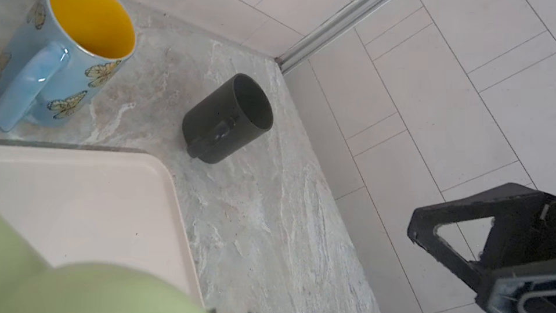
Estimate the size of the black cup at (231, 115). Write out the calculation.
Actual size ≈ 12.9 cm
Opposite edges: (185, 146), (265, 93)
Size in the image = √((265 − 185)² + (146 − 93)²) = 96 px
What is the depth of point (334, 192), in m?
0.85
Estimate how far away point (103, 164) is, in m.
0.41
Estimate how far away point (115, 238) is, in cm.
37.5
